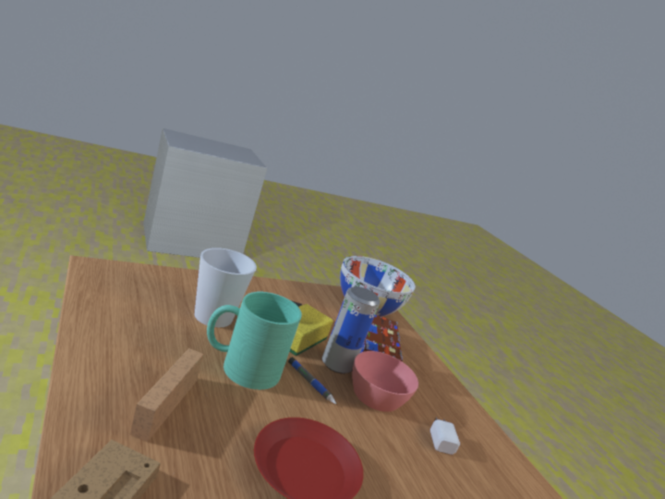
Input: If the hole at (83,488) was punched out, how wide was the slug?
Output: about 10 millimetres
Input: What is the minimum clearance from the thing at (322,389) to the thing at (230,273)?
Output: about 119 millimetres
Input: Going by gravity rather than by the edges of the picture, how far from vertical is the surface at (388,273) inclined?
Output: about 9°
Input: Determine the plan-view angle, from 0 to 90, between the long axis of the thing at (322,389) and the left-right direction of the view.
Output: about 46°
